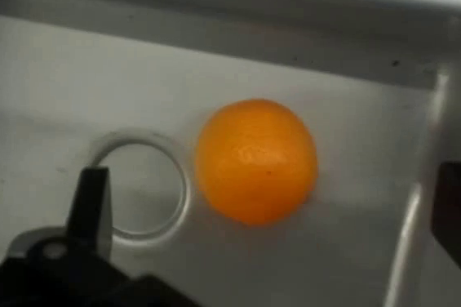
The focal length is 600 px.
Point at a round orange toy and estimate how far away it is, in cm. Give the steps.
Pixel: (254, 150)
Opposite edges: (211, 117), (298, 205)
Size in pixels = √((298 - 211)² + (205 - 117)²) = 124 px
Physical size ≈ 4.3 cm
Distance = focal length · physical size / size in pixels = 600 · 4.3 / 124 = 20.8 cm
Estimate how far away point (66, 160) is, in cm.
23.5
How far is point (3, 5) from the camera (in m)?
0.227
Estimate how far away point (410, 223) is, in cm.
20.8
